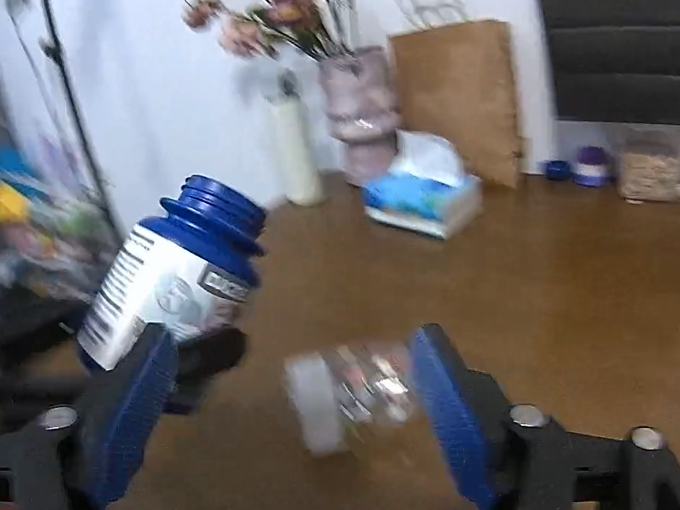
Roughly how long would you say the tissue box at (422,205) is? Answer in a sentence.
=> Lengthwise, the tissue box at (422,205) comes in at around 0.171 meters.
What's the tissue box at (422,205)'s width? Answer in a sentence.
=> To grasp the tissue box at (422,205), the gripper must open about 0.073 meters.
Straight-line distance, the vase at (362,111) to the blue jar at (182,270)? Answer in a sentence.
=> The estimated distance from the blue jar at (182,270) to the vase at (362,111) is 0.615 meters.
